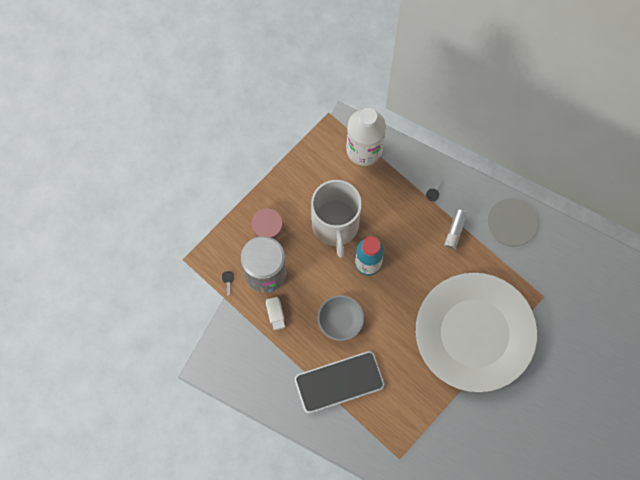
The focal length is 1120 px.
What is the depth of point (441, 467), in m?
1.91
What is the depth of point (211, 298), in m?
2.65
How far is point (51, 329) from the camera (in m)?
2.63
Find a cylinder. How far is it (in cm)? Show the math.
Location: (267, 223)
Opposite edges: (252, 224), (281, 224)
Size in the image = 281 - 252 = 29 px
Actual size ≈ 5.2 cm
Distance = focal length * actual size / size in the image = 1120 * 5.2 / 29 = 200.8 cm
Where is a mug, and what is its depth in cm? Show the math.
Location: (336, 211)
Opposite edges: (336, 180), (336, 247)
Size in the image = 247 - 180 = 67 px
Actual size ≈ 12.4 cm
Distance = focal length * actual size / size in the image = 1120 * 12.4 / 67 = 207.3 cm
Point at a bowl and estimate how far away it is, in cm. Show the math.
Location: (340, 318)
Opposite edges: (324, 302), (356, 334)
Size in the image = sqrt((356 - 324)^2 + (334 - 302)^2) = 45 px
Actual size ≈ 7.9 cm
Distance = focal length * actual size / size in the image = 1120 * 7.9 / 45 = 196.6 cm
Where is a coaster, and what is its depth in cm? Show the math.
Location: (512, 222)
Opposite edges: (490, 211), (534, 233)
Size in the image = sqrt((534 - 490)^2 + (233 - 211)^2) = 49 px
Actual size ≈ 8.9 cm
Distance = focal length * actual size / size in the image = 1120 * 8.9 / 49 = 203.4 cm
